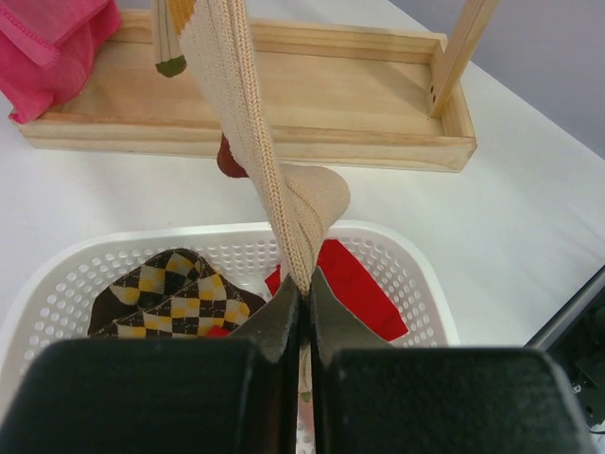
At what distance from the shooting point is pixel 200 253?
0.356 metres

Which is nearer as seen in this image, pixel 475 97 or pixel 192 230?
pixel 192 230

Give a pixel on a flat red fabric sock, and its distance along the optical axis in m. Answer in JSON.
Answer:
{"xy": [354, 288], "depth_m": 0.343}

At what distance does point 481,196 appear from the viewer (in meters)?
0.488

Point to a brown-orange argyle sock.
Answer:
(175, 293)

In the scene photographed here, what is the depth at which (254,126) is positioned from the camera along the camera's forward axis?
11.1cm

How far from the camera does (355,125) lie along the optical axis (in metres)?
0.527

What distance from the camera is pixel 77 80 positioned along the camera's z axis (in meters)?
0.478

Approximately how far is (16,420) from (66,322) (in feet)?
1.185

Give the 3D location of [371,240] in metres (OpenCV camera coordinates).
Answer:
(0.062, 0.012, 0.356)

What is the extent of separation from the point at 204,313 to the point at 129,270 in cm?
8.2

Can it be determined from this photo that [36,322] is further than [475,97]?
No

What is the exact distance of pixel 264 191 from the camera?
0.394 feet

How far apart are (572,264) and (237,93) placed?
19.20 inches

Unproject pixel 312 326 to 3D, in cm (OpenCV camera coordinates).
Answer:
(0.1, 2.4, 9.0)

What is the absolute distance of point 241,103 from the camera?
11.1 centimetres

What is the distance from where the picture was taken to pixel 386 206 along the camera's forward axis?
0.467 metres

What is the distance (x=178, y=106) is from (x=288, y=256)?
47.2 centimetres

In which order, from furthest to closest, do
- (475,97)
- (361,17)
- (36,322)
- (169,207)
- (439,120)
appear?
(361,17)
(475,97)
(439,120)
(169,207)
(36,322)

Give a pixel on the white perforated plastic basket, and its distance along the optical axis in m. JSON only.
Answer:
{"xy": [416, 284], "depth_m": 0.340}
